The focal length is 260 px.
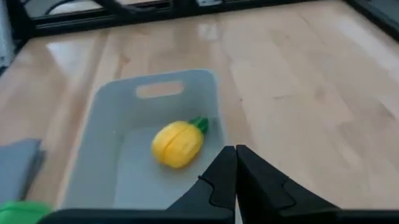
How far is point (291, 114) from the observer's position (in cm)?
34.1

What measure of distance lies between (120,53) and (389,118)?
17.66 inches

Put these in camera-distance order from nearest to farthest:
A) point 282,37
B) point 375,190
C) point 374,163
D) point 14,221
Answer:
point 14,221 < point 375,190 < point 374,163 < point 282,37

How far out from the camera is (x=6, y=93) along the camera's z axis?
0.439 m

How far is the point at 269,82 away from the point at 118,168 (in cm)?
24.8

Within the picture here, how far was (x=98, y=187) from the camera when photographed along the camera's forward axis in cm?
25.4

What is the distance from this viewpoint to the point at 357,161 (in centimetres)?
28.2

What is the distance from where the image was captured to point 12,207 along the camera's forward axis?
0.747 ft

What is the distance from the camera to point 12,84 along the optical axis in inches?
17.91

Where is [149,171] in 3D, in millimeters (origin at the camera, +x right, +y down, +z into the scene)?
(-57, 69, 300)

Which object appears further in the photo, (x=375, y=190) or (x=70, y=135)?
(x=70, y=135)

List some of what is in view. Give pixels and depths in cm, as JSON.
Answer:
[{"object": "yellow produce", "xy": [178, 142], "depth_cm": 27.9}, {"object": "tupperware", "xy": [113, 115], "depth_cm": 30.9}]

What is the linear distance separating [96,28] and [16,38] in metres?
0.164

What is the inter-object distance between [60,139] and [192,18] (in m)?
0.374

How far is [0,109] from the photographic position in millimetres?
408

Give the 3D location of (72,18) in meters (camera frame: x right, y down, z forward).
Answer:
(-0.290, -0.214, 0.596)

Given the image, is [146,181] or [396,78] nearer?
[146,181]

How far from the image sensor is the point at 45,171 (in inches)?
12.37
